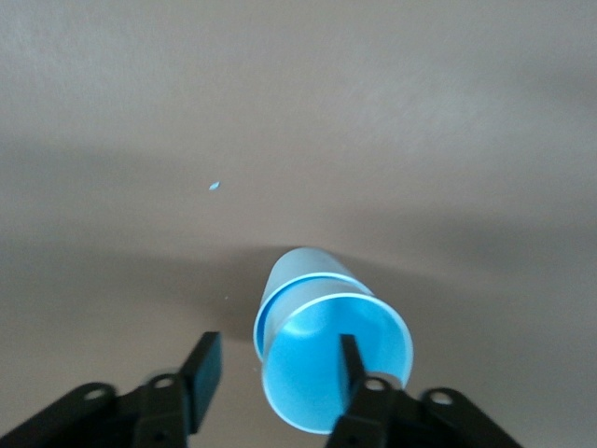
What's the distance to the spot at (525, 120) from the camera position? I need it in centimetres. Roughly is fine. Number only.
27
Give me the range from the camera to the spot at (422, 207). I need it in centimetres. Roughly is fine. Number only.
28
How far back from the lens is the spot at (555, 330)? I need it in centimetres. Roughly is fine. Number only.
32
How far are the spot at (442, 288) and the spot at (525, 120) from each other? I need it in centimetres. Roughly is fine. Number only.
14
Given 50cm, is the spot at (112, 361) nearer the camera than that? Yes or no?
Yes
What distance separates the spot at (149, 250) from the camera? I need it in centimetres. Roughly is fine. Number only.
27
